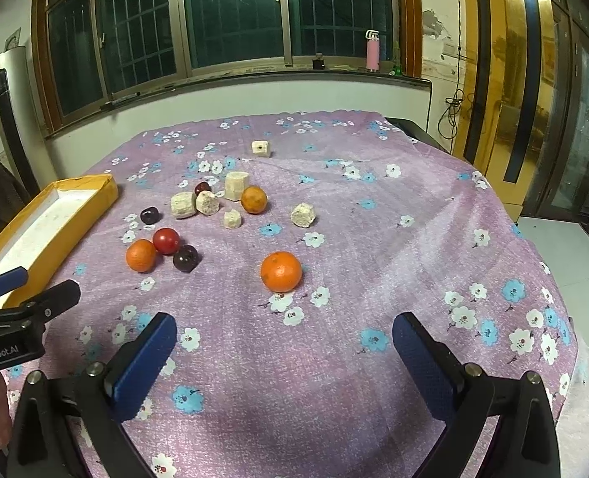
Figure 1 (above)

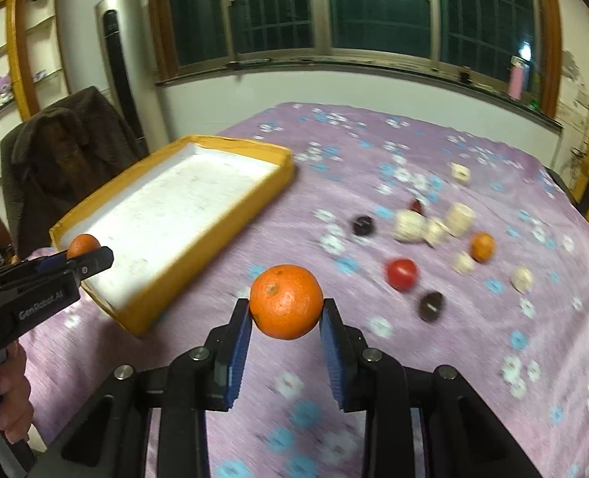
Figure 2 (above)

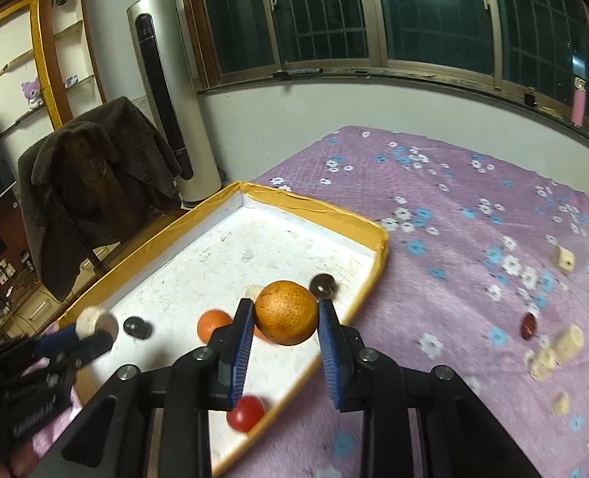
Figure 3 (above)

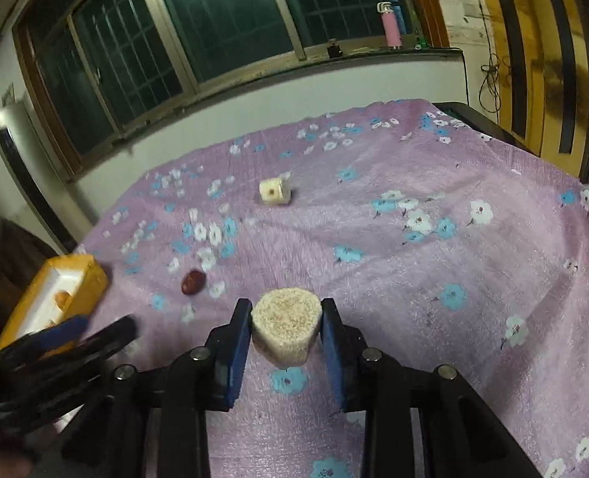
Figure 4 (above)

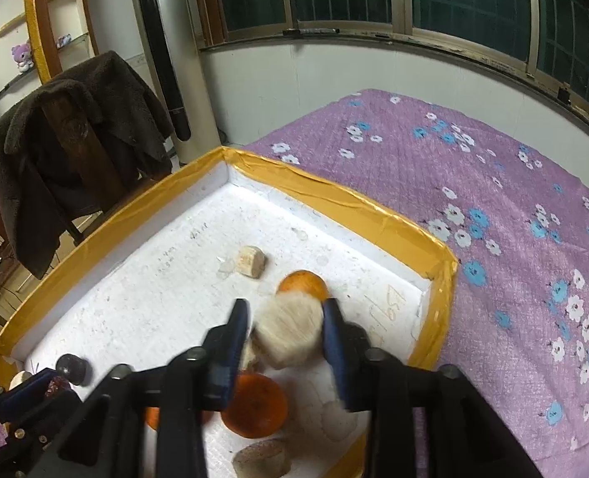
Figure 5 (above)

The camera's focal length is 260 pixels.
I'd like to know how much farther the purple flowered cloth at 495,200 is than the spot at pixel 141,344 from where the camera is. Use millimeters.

62

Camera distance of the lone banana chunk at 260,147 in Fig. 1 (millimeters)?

410

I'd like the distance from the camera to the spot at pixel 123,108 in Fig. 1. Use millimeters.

1159

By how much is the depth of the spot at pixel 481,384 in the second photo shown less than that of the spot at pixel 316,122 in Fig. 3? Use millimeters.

1197

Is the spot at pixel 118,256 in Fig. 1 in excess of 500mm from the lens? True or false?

false

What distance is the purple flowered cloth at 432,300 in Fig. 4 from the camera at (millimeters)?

157

